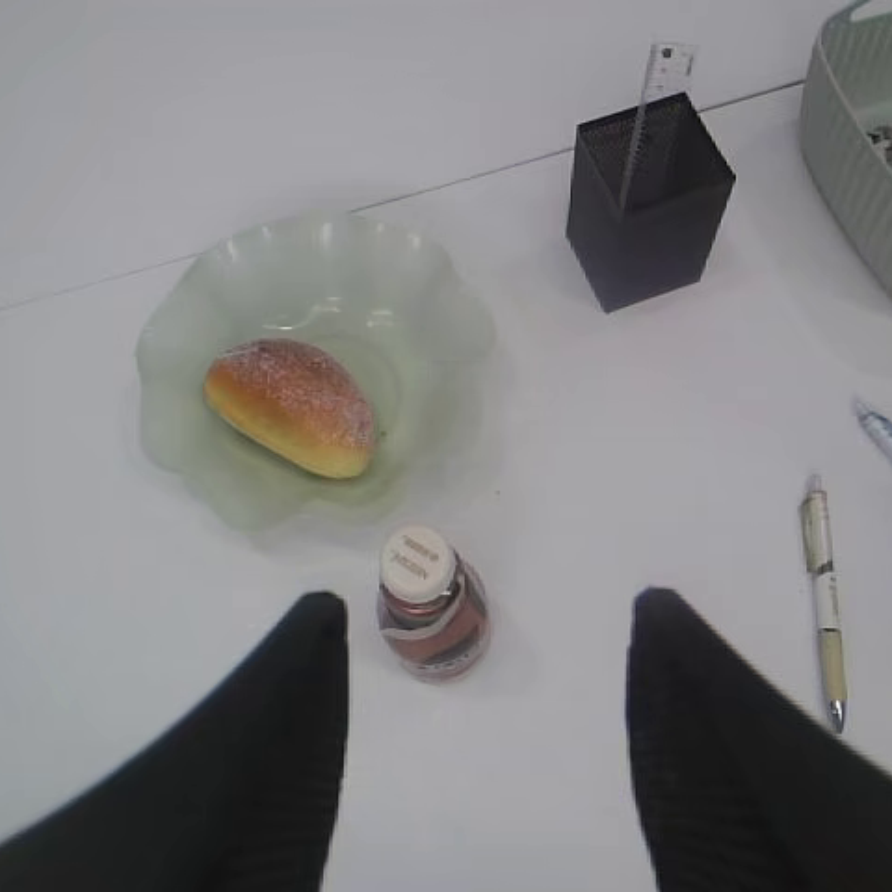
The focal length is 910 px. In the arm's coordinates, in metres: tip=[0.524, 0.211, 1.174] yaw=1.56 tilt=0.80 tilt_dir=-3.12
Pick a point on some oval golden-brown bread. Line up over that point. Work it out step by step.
Oval golden-brown bread: pixel (287, 394)
Spot straight below the gripper: (499, 796)
Offset right in the image ≈ -0.124 m
Offset up in the image ≈ 0.212 m
Image right, in the arm's axes = (cos(yaw), sin(yaw)) = (cos(1.56), sin(1.56)) = (0.011, 1.000)
Image up, in the arm's axes = (-sin(yaw), cos(yaw)) = (-1.000, 0.011)
Move = offset right × image right + offset up × image up = -0.124 × (0.011, 1.000) + 0.212 × (-1.000, 0.011) = (-0.213, -0.122) m
Goal = tip + move = (0.524, 0.211) + (-0.213, -0.122) = (0.311, 0.089) m
Distance to move = √((-0.213)² + (-0.122)²) = 0.245 m
Already lined up (within 0.02 m)? 0.245 ≥ 0.02, so no
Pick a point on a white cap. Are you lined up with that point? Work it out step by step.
White cap: pixel (419, 562)
Spot straight below the gripper: (499, 796)
Offset right in the image ≈ -0.033 m
Offset up in the image ≈ 0.084 m
Image right, in the arm's axes = (cos(yaw), sin(yaw)) = (cos(1.56), sin(1.56)) = (0.011, 1.000)
Image up, in the arm's axes = (-sin(yaw), cos(yaw)) = (-1.000, 0.011)
Move = offset right × image right + offset up × image up = -0.033 × (0.011, 1.000) + 0.084 × (-1.000, 0.011) = (-0.084, -0.032) m
Goal = tip + move = (0.524, 0.211) + (-0.084, -0.032) = (0.440, 0.179) m
Distance to move = √((-0.084)² + (-0.032)²) = 0.090 m
Lined up (within 0.02 m)? 0.090 ≥ 0.02, so no
